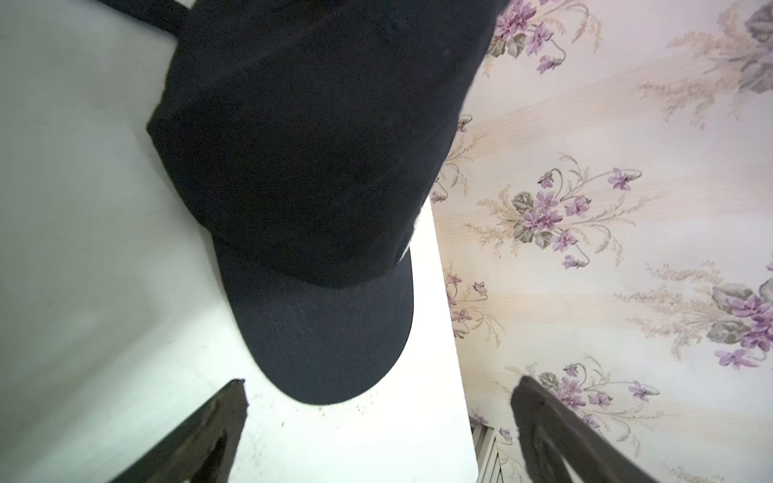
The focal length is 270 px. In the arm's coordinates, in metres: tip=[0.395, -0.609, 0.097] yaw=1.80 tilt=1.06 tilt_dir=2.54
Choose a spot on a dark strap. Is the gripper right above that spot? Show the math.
Dark strap: at (162, 17)
Where the gripper would land: (257, 355)
Gap right in the picture ≈ -0.057 m
Gap up in the picture ≈ 0.147 m
Picture right, in the arm's axes = (cos(yaw), sin(yaw)) = (cos(1.80), sin(1.80)) = (-0.227, 0.974)
Picture up, in the arm's axes = (-sin(yaw), cos(yaw)) = (-0.974, -0.227)
Move = gap right × picture right + gap up × picture up = -0.057 × (-0.227, 0.974) + 0.147 × (-0.974, -0.227) = (-0.130, -0.089) m
New position = tip + move = (0.395, -0.609) + (-0.130, -0.089) = (0.265, -0.698) m
Length of the move = √((-0.130)² + (-0.089)²) = 0.158 m
Lined up (within 0.02 m)? 0.158 ≥ 0.02, so no
